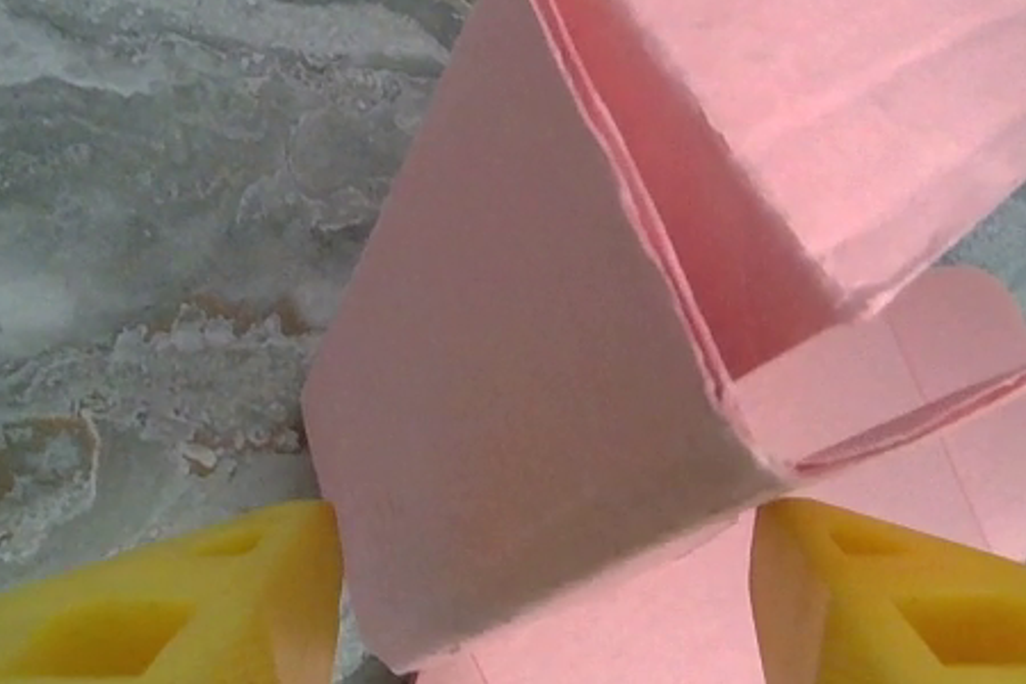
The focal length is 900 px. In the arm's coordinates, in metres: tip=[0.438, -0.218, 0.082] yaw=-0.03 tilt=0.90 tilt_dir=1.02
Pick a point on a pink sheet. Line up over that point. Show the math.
Pink sheet: at (730, 99)
Going straight down, the gripper lands at: (543, 552)
Gap right in the picture: about -0.006 m, ignoring height (the point only appears right of the landing spot because of the viewpoint)
Gap up in the picture: about 0.036 m
Picture right, in the arm's axes = (cos(yaw), sin(yaw)) = (cos(-0.03), sin(-0.03)) = (1.000, -0.030)
Picture up, in the arm's axes = (-sin(yaw), cos(yaw)) = (0.030, 1.000)
Move = gap right * picture right + gap up * picture up = -0.006 * (1.000, -0.030) + 0.036 * (0.030, 1.000) = (-0.005, 0.036) m
Goal = tip + move = (0.438, -0.218) + (-0.005, 0.036) = (0.433, -0.182) m
Length of the move = sqrt((-0.005)^2 + 0.036^2) = 0.036 m
Lined up before moving (within 0.02 m)? 0.036 >= 0.02, so no
